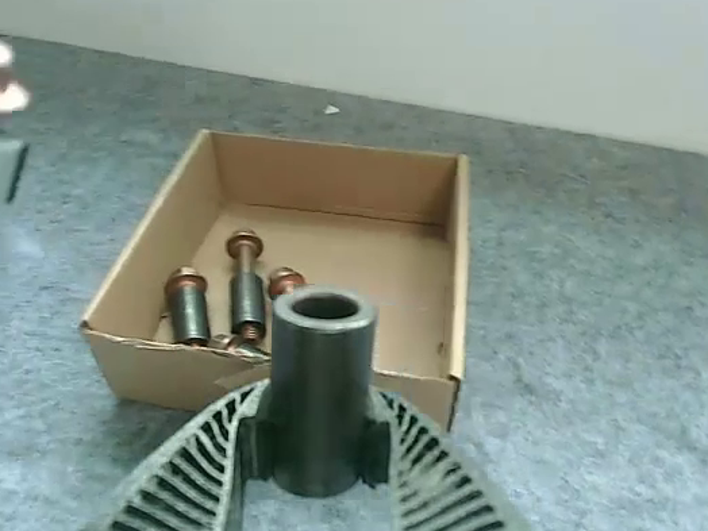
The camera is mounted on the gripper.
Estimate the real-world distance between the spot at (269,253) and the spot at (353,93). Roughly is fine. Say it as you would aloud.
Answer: Nineteen centimetres
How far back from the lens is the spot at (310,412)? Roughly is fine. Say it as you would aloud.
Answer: Ten centimetres
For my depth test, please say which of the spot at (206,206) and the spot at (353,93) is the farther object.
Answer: The spot at (353,93)
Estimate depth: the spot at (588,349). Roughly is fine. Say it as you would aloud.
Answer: Thirty centimetres
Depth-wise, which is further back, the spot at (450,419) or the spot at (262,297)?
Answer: The spot at (262,297)
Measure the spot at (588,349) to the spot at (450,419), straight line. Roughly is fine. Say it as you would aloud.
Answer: Nine centimetres
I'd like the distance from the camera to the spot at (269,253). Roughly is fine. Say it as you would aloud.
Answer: Thirty-five centimetres
